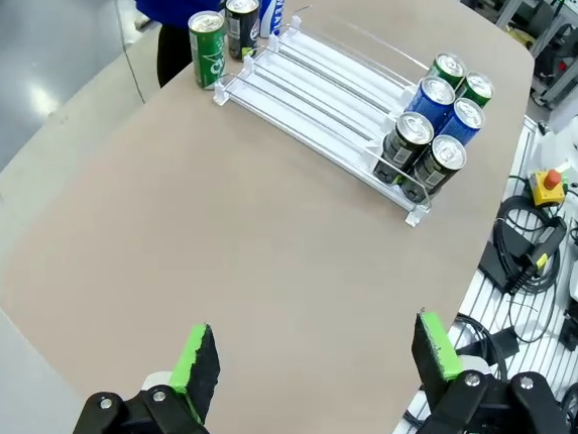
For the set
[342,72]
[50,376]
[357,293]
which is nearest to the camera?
[357,293]

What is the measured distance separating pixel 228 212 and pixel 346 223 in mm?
169

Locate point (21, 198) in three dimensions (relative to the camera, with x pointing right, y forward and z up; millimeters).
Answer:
(-1222, 1358, 93)

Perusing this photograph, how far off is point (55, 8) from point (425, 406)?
2.55 metres

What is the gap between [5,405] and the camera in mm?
1008

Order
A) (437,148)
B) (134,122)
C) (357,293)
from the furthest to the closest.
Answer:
(134,122) → (357,293) → (437,148)

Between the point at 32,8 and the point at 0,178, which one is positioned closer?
the point at 0,178

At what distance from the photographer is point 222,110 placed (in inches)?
22.28

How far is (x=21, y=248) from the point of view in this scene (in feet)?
1.46

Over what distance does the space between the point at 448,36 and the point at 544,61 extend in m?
1.92

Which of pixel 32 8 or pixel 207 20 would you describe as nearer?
pixel 207 20

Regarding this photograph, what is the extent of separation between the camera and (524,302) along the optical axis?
2.177ft

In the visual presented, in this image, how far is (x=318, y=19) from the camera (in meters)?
0.68

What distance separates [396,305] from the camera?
1.599 feet

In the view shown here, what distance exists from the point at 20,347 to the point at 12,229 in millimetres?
526

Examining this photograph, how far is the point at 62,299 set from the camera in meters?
0.43

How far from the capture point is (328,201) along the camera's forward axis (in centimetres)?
53.0

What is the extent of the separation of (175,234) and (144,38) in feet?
5.80

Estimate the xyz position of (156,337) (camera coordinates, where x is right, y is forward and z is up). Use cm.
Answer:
(-17.1, 43.3, -15.5)

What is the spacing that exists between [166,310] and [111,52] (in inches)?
71.06

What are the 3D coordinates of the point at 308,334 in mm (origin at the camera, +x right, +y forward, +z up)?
(25, 459, -153)

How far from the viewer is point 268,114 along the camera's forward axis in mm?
562

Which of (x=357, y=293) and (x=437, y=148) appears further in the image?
(x=357, y=293)
